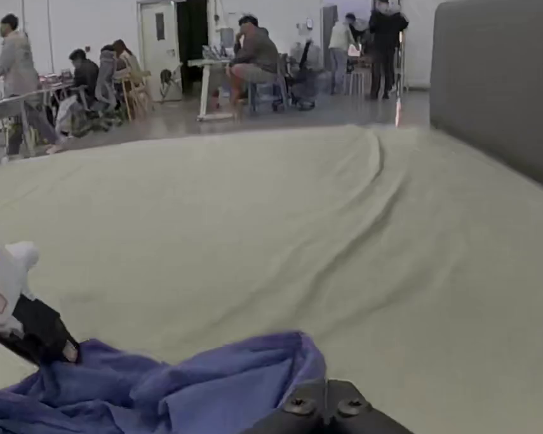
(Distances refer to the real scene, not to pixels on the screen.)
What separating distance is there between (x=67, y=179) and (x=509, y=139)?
1.273 metres

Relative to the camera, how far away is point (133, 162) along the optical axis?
3.534 feet

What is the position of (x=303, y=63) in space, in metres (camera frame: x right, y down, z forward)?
(0.386, -2.079, 4.607)

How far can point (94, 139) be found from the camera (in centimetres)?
411.6

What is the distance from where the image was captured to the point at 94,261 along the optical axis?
0.556 m

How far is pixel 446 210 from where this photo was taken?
627 mm

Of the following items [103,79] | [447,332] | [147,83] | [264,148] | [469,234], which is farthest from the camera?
[147,83]

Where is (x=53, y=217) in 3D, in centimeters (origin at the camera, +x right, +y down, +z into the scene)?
(-50.4, 0.0, 74.1)

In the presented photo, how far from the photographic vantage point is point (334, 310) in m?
0.409

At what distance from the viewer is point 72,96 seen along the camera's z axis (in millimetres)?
4205

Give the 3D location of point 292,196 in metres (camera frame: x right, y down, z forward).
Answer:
(0.042, -0.042, 0.739)

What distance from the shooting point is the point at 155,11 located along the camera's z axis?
601.9 cm

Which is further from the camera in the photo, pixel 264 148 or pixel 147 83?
pixel 147 83

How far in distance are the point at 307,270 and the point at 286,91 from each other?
14.125 ft

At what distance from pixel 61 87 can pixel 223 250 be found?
16.083 feet

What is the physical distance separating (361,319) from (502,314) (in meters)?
0.176

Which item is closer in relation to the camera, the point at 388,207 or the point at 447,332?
the point at 447,332

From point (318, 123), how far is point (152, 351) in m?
3.898

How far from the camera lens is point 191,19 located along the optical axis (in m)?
6.224

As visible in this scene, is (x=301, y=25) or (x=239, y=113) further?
(x=301, y=25)

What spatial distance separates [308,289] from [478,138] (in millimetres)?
846

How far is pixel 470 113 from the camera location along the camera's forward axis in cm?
99.1

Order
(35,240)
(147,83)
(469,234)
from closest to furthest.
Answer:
(469,234)
(35,240)
(147,83)
